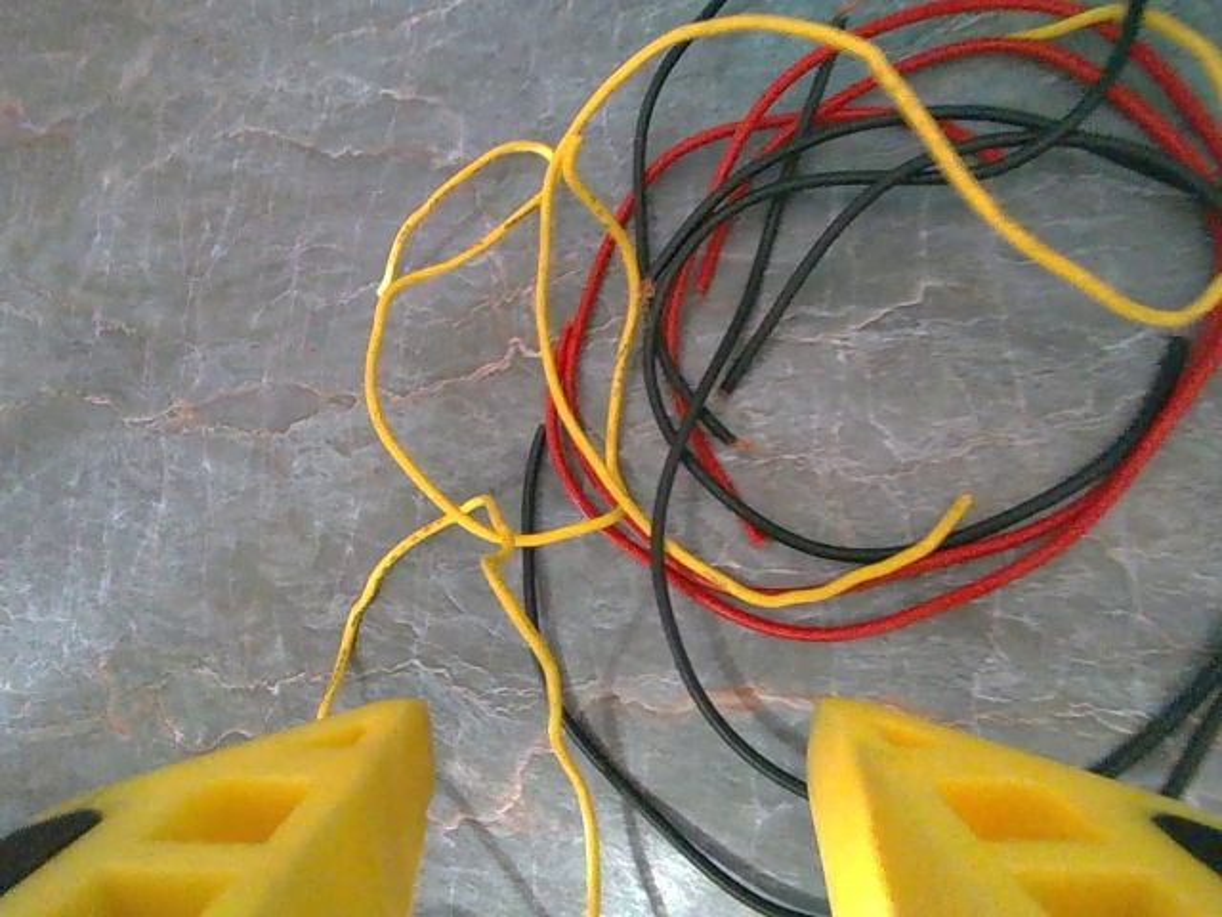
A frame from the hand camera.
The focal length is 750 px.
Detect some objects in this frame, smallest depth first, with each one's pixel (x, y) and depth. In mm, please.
black wire: [1169, 717], 143 mm
black wire: [1056, 134], 152 mm
red wire: [1068, 524], 153 mm
black wire: [741, 316], 181 mm
black wire: [648, 107], 192 mm
yellow wire: [482, 518], 203 mm

